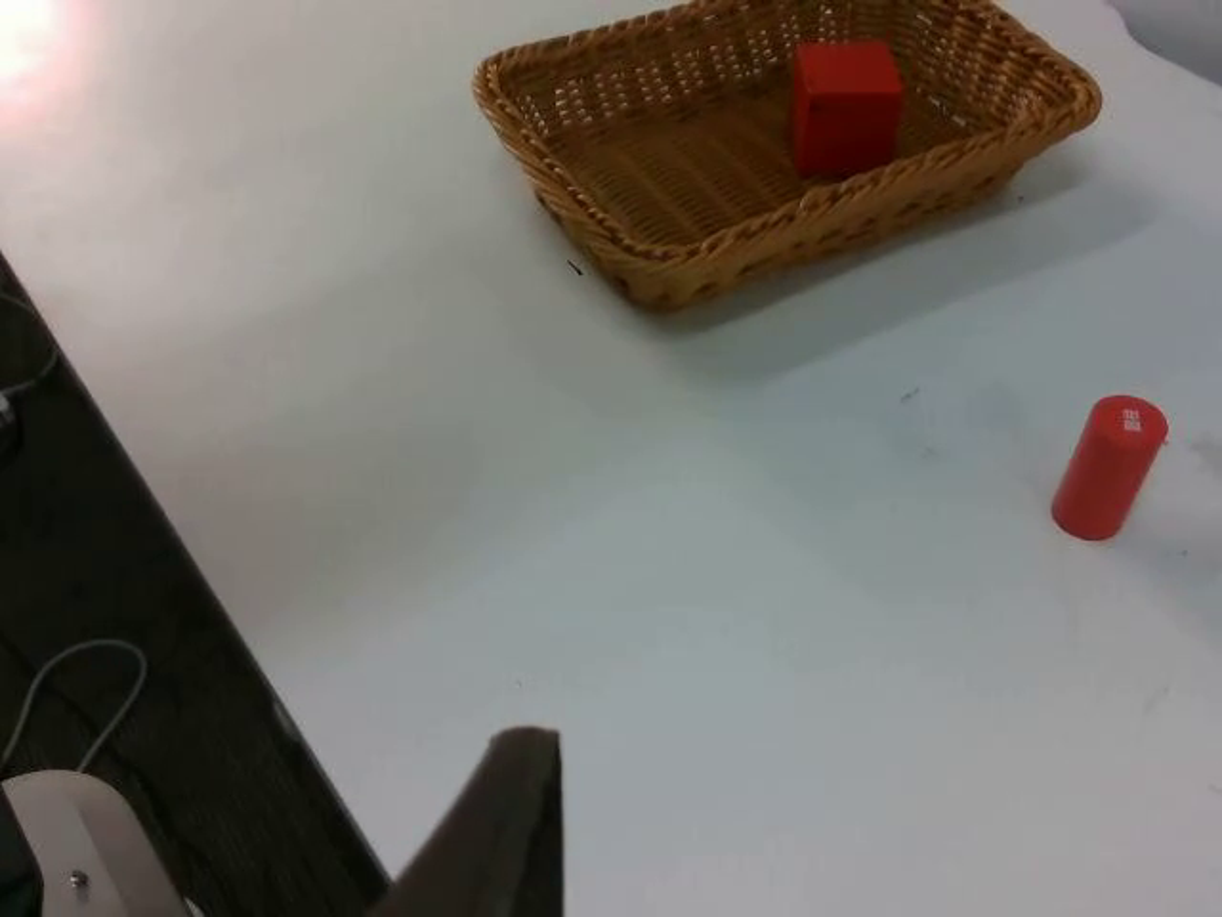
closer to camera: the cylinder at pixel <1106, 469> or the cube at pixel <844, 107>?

The cylinder.

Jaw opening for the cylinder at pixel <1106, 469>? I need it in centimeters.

About 2.8 cm.

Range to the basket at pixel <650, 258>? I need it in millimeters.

About 522 mm.

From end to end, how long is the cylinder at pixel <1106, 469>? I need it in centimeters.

About 6.4 cm.

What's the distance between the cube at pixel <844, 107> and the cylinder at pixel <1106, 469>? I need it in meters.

About 0.243 m.

